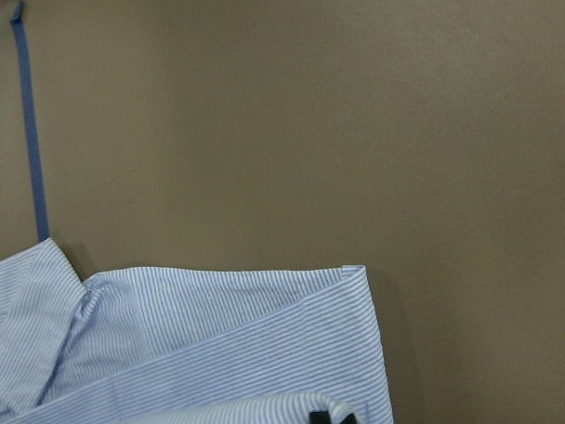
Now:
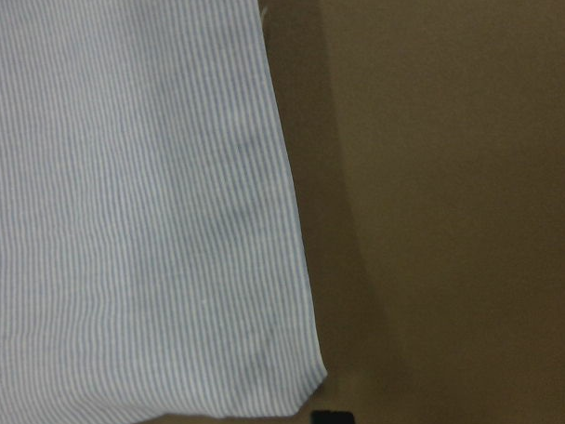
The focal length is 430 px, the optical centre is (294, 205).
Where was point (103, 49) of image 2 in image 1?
out of view
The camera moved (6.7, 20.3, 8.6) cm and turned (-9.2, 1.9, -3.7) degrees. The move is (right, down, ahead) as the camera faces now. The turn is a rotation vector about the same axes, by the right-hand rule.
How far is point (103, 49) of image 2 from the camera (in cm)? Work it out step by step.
Same point in image 1: out of view, so can't triangulate
Estimated depth ≈ 18.1 cm
